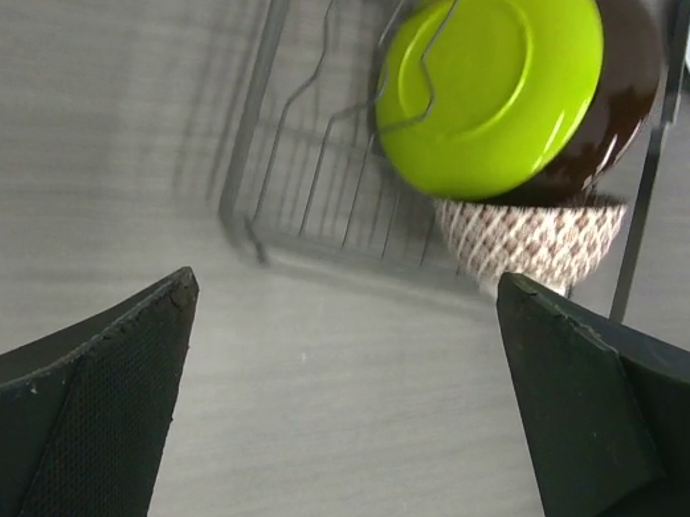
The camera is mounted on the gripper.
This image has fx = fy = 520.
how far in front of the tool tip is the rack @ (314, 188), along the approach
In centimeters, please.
15.9 centimetres
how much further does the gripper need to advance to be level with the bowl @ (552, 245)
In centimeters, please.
8.2 centimetres
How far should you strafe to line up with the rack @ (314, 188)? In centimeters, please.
left by 2.9 centimetres
